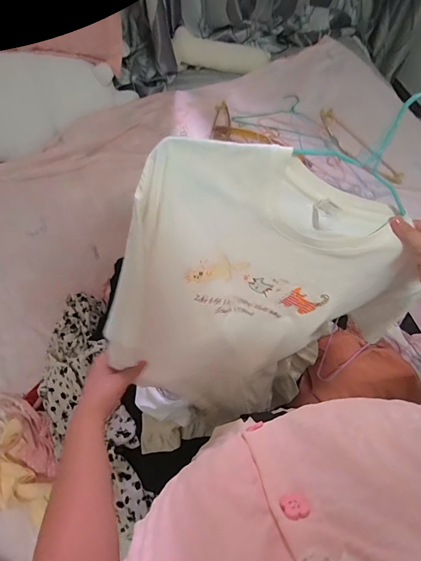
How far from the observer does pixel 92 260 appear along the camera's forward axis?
39.09 inches

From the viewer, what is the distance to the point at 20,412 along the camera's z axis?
79.5cm

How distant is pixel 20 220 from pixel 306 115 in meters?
1.008

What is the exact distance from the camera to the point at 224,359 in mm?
588

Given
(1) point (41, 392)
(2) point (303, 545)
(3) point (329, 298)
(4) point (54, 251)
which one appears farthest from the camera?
(4) point (54, 251)

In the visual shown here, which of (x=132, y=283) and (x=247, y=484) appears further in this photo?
(x=132, y=283)

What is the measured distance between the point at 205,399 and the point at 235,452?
0.356 metres

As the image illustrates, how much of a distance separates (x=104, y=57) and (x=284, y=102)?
616 mm

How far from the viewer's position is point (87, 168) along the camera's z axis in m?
1.114

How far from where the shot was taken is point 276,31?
1344mm

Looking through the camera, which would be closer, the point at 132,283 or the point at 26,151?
the point at 132,283

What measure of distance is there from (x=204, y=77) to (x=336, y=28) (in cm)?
54.7

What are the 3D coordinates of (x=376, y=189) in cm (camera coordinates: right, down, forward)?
(50.2, -27.6, 104.0)

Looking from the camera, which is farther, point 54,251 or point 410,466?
point 54,251

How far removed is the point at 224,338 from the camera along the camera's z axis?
1.873 feet

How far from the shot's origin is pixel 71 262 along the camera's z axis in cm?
100.1

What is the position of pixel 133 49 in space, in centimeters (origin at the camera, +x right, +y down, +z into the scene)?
(-27.9, -83.3, 123.7)

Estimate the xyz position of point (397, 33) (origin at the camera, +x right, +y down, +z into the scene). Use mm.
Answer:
(775, -1027, 1426)

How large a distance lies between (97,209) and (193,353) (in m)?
0.688

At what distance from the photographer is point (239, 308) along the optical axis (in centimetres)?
56.5

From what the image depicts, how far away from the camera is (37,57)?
100.7 cm

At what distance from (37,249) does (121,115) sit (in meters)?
0.535

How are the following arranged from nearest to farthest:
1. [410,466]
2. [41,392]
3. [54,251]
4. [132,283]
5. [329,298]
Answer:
[410,466] → [132,283] → [329,298] → [41,392] → [54,251]
